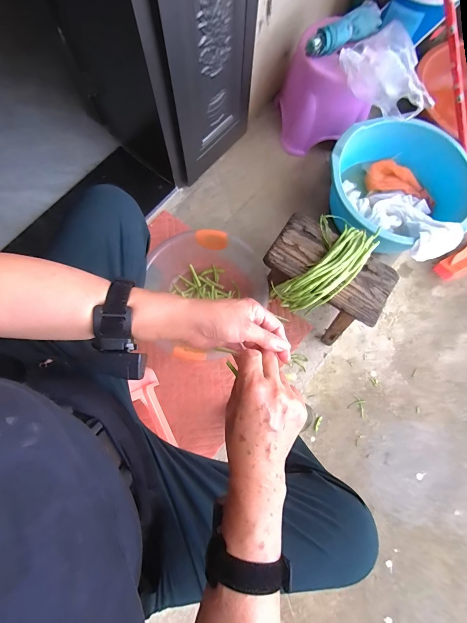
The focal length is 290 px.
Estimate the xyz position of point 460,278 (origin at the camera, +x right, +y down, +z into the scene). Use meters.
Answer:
(0.653, -0.095, 0.845)

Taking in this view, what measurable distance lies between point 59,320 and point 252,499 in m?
0.233

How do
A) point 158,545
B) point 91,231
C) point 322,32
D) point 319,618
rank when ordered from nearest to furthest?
point 158,545
point 91,231
point 322,32
point 319,618

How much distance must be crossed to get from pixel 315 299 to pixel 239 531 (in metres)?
0.459

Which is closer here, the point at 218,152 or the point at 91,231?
the point at 91,231

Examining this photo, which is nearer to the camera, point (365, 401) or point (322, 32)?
point (322, 32)

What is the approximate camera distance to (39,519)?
15.3cm

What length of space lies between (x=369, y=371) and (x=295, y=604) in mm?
614

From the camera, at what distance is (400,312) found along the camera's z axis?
0.857 m

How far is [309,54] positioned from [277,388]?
73.1cm

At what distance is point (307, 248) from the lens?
0.643m

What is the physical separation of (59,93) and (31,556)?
0.911m

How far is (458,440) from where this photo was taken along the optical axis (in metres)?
0.781

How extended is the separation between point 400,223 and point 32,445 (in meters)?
0.825

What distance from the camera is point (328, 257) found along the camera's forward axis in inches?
23.72

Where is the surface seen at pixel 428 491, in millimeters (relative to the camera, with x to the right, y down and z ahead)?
(505, 466, 759)

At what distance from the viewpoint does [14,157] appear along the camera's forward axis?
2.429 ft

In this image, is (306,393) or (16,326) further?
(306,393)

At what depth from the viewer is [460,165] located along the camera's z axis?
2.213 ft

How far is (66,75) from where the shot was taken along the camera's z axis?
670 millimetres

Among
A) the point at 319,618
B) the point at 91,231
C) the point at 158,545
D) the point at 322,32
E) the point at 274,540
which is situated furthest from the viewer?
the point at 319,618

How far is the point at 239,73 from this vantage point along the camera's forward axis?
25.37 inches

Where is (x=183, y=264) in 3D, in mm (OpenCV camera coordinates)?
(-128, -122, 758)
